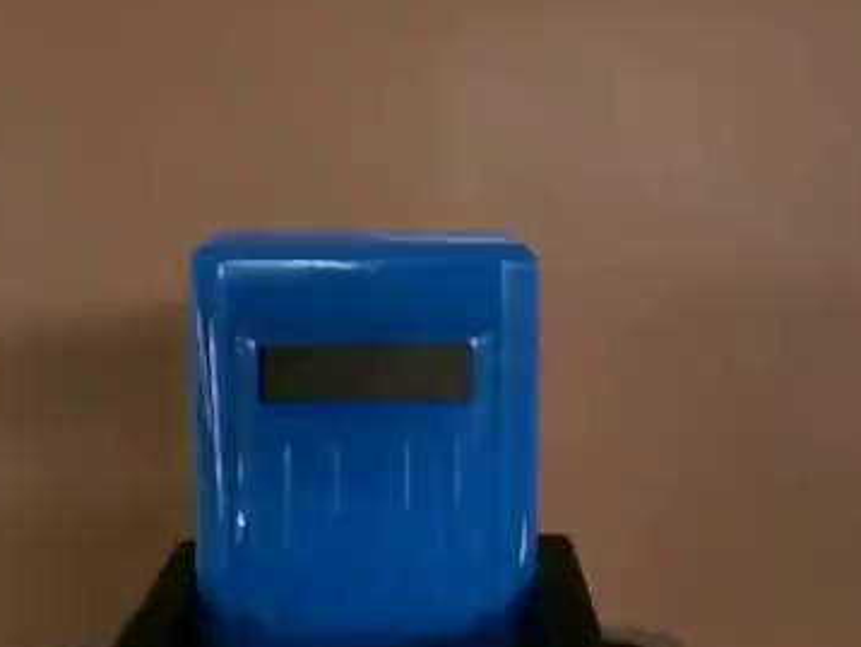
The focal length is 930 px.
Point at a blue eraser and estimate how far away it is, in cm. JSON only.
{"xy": [366, 361], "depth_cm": 12.8}
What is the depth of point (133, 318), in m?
0.30
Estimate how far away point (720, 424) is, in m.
0.31
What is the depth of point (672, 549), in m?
0.31
